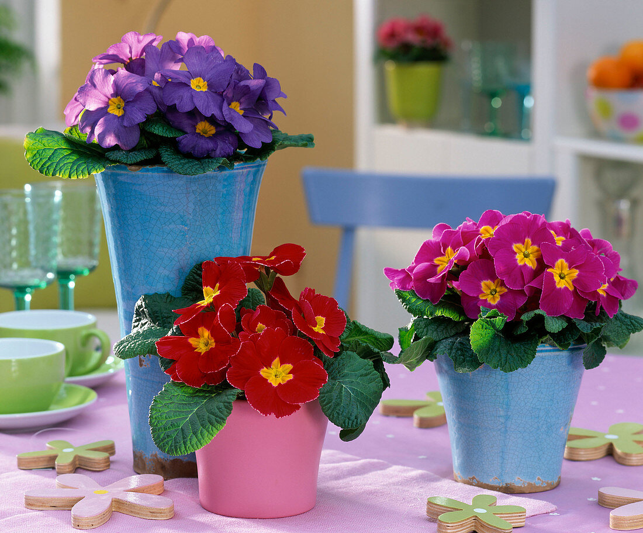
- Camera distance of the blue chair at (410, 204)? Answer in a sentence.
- From the viewpoint of this photo, the blue chair at (410, 204) is 189.5 centimetres away.
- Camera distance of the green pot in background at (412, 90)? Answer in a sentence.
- From the viewpoint of this photo, the green pot in background at (412, 90) is 266.4 centimetres away.
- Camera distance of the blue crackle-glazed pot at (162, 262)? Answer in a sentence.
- From the viewpoint of this photo, the blue crackle-glazed pot at (162, 262) is 105.9 centimetres away.
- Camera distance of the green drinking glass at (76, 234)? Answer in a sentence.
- From the viewpoint of this photo, the green drinking glass at (76, 234) is 137.9 centimetres away.
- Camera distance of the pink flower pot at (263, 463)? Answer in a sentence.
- From the viewpoint of this photo, the pink flower pot at (263, 463) is 99.8 centimetres away.
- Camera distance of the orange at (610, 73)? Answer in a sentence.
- From the viewpoint of this photo, the orange at (610, 73) is 201.7 centimetres away.
